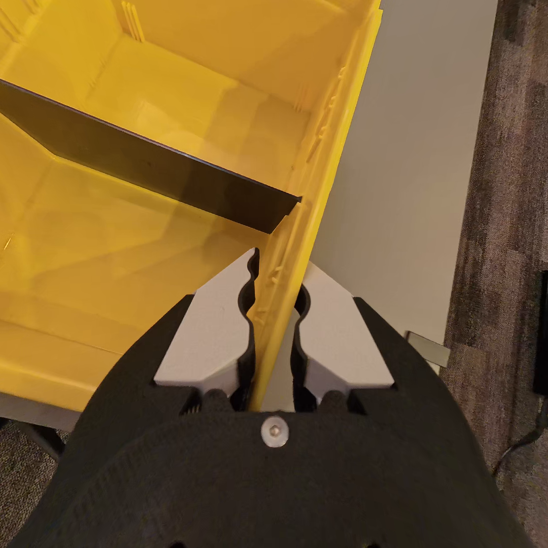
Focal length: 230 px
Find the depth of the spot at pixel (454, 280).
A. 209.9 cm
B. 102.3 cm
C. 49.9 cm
B
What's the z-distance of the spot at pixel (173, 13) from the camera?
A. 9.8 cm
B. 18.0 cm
B
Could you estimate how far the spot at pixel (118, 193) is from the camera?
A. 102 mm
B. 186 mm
B
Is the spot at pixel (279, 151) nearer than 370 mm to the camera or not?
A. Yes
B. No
A
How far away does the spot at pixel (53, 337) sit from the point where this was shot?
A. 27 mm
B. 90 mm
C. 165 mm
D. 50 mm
C
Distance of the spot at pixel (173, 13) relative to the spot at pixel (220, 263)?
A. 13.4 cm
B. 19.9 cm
B
